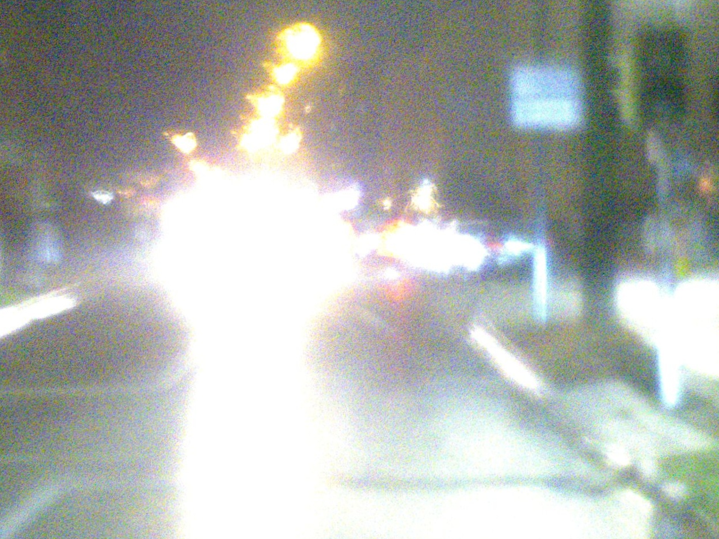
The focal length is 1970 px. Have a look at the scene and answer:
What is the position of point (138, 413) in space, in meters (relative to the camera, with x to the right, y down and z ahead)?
(-1.70, 1.10, 15.18)

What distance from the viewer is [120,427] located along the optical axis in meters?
14.5

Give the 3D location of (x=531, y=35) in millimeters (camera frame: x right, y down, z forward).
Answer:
(2192, -2955, 25075)

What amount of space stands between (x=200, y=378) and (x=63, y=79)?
59463mm

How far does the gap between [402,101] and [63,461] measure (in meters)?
13.3

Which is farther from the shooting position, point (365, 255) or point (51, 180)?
point (365, 255)

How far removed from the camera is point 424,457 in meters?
12.8

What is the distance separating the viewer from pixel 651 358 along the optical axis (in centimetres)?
1803

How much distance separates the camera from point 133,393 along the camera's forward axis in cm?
1729

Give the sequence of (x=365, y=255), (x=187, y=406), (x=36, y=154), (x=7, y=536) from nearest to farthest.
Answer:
1. (x=7, y=536)
2. (x=187, y=406)
3. (x=36, y=154)
4. (x=365, y=255)

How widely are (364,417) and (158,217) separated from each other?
5616cm

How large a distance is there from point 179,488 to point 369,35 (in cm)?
1437

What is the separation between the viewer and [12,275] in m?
37.4

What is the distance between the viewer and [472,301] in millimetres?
25298

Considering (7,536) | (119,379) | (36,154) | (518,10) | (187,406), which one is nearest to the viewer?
(7,536)

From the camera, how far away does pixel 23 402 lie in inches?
664

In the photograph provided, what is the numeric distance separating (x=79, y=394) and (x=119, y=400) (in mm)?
941

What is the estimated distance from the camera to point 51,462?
12.3 m

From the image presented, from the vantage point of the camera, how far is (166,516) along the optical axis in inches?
393

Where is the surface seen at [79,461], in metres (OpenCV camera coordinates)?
(-1.75, 1.20, 12.36)

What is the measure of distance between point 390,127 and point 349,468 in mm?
13763

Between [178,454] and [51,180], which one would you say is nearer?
[178,454]

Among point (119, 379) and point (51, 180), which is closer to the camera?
point (119, 379)
